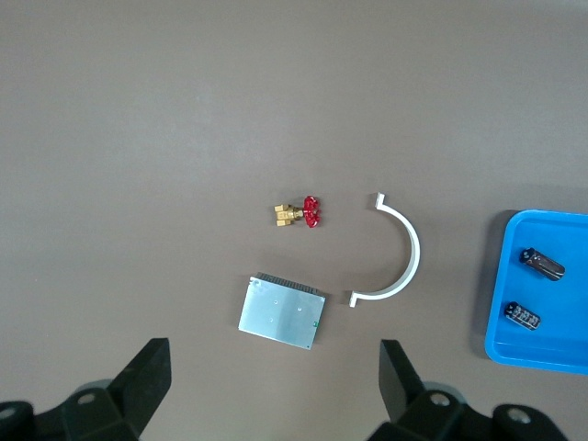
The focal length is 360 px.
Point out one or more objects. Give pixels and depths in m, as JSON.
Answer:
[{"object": "tray", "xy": [559, 345], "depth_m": 0.605}]

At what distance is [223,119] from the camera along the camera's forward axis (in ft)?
1.976

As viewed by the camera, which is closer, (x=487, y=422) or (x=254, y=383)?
(x=487, y=422)

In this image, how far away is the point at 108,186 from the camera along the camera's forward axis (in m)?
0.633

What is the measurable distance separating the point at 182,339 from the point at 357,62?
0.578 meters

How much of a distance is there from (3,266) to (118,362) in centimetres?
28.3

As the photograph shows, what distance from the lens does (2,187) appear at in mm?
647

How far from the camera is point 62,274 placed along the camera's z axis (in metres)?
0.662

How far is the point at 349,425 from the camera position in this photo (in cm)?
66.1

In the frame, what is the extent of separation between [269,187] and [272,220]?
0.188ft

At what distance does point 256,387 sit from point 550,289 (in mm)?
544

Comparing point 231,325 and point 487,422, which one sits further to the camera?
point 231,325

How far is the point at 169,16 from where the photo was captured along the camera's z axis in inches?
23.06

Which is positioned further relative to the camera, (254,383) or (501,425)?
(254,383)

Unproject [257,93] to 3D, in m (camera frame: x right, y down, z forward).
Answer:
(-0.065, -0.219, 0.592)

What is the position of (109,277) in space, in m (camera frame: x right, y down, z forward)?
(-0.347, 0.097, 0.656)

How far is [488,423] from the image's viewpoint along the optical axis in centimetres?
10.1

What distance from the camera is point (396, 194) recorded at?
598 millimetres
